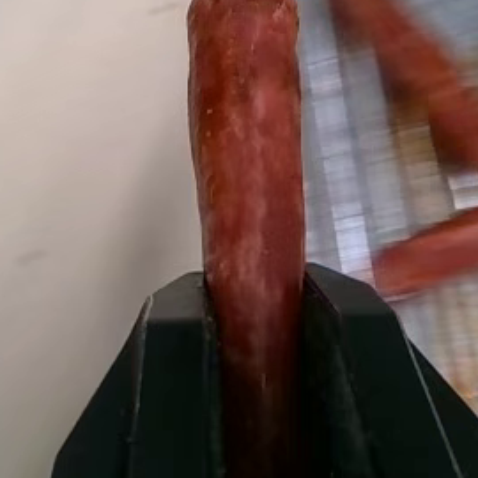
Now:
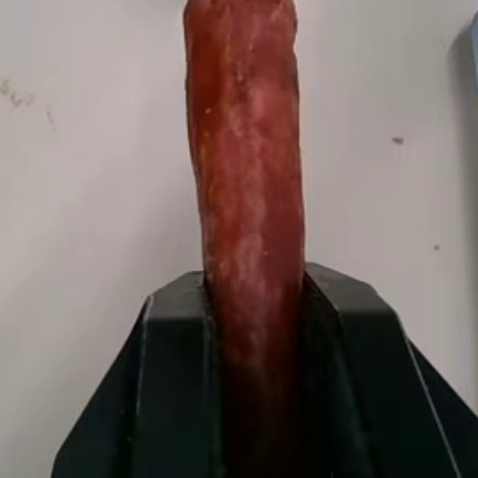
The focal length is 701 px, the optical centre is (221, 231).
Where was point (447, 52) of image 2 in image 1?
out of view
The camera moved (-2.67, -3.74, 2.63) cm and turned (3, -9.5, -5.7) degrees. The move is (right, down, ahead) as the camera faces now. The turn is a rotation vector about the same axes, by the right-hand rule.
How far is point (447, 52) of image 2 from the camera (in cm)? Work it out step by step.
Same point in image 1: out of view, so can't triangulate
Depth ≈ 23.7 cm
